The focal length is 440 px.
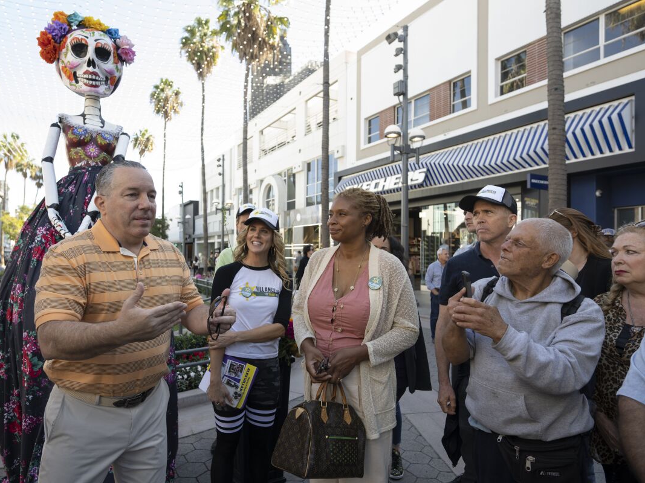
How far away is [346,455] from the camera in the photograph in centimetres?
219

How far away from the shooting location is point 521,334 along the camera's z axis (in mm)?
1794

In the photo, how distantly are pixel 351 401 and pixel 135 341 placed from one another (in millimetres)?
1285

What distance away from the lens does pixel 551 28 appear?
8342mm

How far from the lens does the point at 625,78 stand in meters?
10.9

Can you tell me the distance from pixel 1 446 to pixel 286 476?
6.59 feet

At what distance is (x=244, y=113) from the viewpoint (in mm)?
20993

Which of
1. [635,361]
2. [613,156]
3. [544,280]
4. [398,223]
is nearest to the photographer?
[635,361]

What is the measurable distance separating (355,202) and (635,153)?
10.6m

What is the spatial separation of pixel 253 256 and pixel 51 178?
146 centimetres

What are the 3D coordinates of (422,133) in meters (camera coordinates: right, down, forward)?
(2.94, -3.21, 13.05)

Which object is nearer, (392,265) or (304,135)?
(392,265)

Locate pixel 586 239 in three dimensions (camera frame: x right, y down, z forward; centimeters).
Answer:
(195, -1, 331)

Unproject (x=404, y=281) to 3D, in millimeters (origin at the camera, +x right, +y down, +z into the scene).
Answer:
(482, 236, 2597)

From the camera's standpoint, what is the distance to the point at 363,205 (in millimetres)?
2679

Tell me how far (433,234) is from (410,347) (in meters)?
15.5

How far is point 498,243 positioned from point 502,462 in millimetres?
1423

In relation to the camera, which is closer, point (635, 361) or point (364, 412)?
point (635, 361)

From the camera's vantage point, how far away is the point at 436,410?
482 cm

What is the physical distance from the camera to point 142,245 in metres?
2.13

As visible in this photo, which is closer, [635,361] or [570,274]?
[635,361]

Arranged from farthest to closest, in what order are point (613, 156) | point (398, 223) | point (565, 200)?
point (398, 223)
point (613, 156)
point (565, 200)

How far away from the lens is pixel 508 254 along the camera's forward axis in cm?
208
